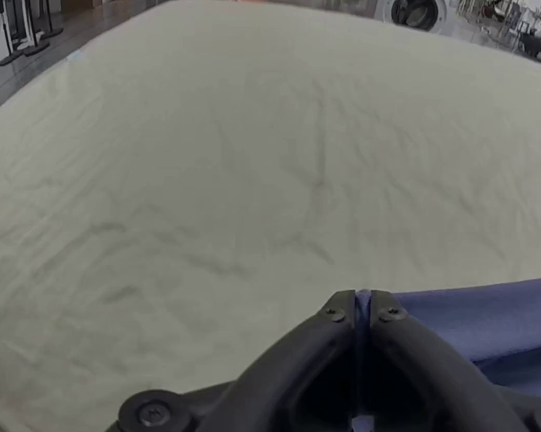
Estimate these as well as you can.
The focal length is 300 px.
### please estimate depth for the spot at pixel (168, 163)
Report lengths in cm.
Looks like 30.1 centimetres.

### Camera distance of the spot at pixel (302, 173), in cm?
Roughly 29.5 centimetres from the viewpoint.

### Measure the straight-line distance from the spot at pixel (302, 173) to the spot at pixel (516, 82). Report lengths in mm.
My estimate is 706 millimetres.

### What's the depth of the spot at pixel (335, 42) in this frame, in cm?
Depth: 57.4 centimetres.

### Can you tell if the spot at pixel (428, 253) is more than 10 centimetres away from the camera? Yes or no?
yes

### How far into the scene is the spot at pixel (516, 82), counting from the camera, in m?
About 0.518 metres from the camera.

